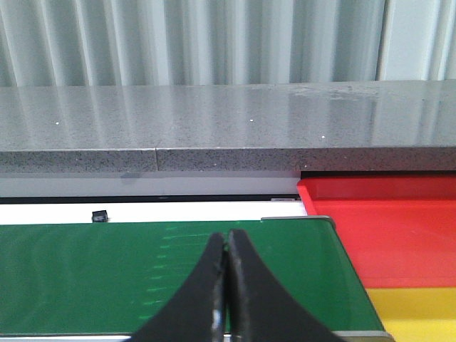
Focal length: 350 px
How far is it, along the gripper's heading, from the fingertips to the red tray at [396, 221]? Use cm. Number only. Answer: 33.4
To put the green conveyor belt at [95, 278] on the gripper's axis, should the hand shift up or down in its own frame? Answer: down
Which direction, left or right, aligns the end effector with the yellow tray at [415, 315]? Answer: right
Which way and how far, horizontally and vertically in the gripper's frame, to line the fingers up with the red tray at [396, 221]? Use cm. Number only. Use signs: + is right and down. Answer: (23.1, 17.7)
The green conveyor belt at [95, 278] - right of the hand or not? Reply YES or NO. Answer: NO
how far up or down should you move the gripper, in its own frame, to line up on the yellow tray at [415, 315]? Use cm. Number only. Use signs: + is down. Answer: 17.7
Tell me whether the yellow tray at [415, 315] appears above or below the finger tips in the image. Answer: below
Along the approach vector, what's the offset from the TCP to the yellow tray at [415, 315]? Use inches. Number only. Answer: 6.4
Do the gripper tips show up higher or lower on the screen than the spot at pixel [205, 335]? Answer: higher
